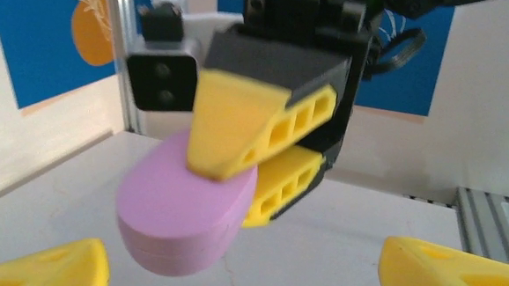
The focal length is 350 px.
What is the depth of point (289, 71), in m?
0.124
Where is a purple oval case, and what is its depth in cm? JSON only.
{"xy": [181, 217], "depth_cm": 10.0}
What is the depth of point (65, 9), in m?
0.659
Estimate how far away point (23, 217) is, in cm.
53.4
